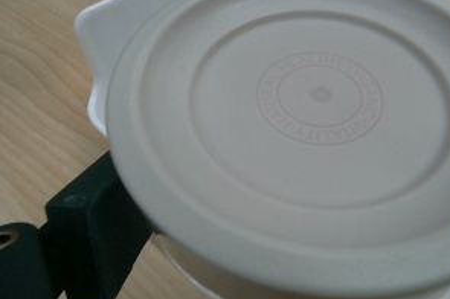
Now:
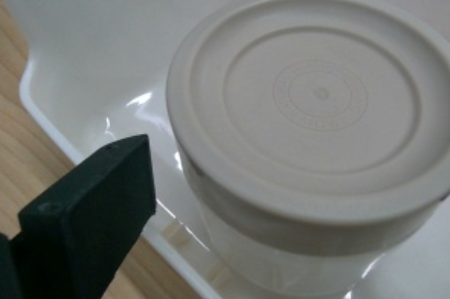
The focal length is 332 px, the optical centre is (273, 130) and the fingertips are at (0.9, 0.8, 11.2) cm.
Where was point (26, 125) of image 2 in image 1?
[74, 141]
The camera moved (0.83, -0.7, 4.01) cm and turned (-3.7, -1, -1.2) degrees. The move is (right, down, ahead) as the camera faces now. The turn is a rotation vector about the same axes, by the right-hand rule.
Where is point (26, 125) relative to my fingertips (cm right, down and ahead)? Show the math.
Same point in image 1: (74, 141)
Lens distortion: small
Without the rotation = (74, 141) rotated by (3.7, 1, 1.2) degrees = (82, 115)
Parallax in x = 82 - 26 = 56 px
Pixels from centre = 82 - 273 = -191 px
Depth = (focal length × move right - pixels from centre × move ahead) / parallax = (332 × 0.83 - (-191) × 4.01) / 56 = (275.56 - (-765.91)) / 56 = 1041.47 / 56 = 18.6 cm
Right of the camera ≈ -14.0 cm
Down from the camera ≈ -0.3 cm
Offset = (right, down, depth) - fingertips = (-14.0, -0.3, 18.6) - (0.9, 0.8, 11.2) = (-14.9, -1.1, 7.4) cm
Is that point where the fingertips would close? no
